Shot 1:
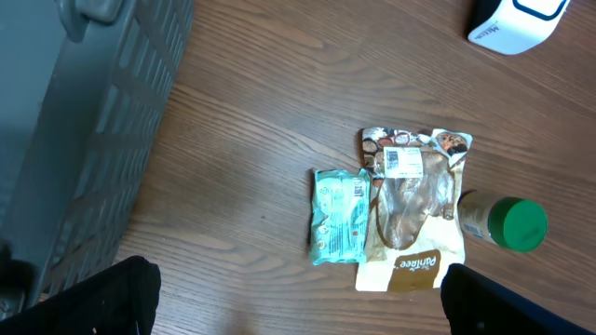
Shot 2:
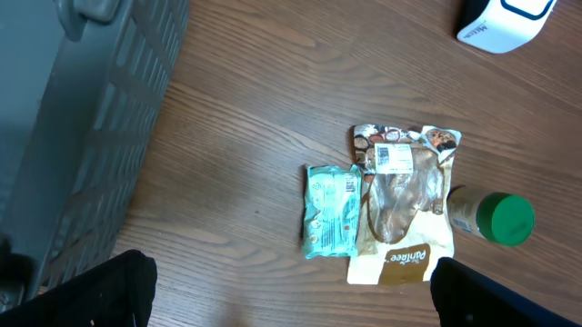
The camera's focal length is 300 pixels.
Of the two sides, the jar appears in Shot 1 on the right.
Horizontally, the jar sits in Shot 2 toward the right.
